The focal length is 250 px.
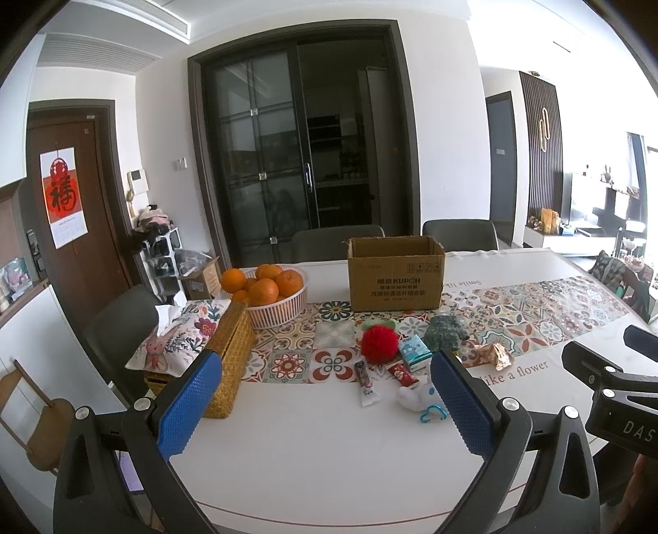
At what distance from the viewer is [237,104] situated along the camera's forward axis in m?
1.440

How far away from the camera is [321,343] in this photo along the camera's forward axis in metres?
0.549

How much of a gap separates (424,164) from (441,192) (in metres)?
0.236

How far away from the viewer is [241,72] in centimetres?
132.0

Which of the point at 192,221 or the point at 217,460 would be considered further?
the point at 192,221

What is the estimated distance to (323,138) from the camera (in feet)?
5.443

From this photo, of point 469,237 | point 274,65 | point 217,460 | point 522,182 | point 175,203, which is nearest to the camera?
point 217,460

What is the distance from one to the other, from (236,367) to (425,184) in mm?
1622

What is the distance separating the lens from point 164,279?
69.29 inches

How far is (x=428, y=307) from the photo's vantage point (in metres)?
0.601

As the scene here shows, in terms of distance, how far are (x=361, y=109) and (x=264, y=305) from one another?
169.7 centimetres

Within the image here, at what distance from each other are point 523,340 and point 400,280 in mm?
340

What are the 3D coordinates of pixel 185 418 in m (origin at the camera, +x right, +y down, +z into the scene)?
(-0.053, 0.052, 0.074)

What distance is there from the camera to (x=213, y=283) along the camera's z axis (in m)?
1.859

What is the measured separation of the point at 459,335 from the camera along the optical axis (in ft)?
1.511

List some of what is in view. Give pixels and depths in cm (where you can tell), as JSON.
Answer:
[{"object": "plush", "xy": [414, 395], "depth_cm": 35.7}, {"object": "pom-pom", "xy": [378, 343], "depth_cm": 45.5}, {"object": "wicker tissue box", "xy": [225, 355]}]

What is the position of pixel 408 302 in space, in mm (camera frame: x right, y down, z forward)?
(205, 56, 600)

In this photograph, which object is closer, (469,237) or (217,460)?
(217,460)
